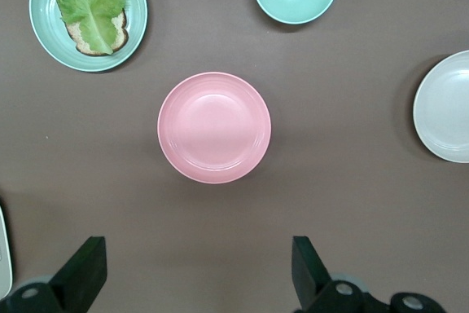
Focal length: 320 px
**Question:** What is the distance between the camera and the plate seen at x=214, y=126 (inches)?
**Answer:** About 22.6 inches

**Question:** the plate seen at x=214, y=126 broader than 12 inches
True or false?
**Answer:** False

